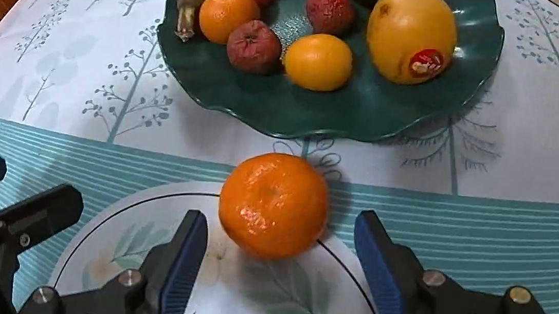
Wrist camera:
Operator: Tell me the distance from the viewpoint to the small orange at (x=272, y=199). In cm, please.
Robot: approximately 11.6 cm
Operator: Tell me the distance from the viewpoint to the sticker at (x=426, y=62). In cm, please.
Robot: approximately 14.4 cm
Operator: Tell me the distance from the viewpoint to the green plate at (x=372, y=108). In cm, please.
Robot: approximately 15.7 cm
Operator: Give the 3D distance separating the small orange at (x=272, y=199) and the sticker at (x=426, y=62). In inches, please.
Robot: approximately 4.0 in
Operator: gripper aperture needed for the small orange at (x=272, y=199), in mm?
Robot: approximately 43 mm
